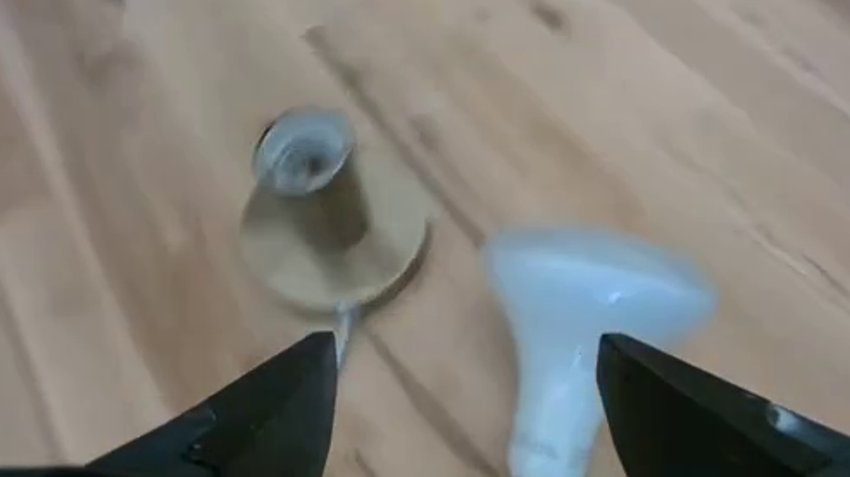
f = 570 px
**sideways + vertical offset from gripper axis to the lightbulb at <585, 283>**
4.7 cm to the right, 2.2 cm down.

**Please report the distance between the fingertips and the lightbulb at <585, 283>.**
Approximately 10.0 cm.

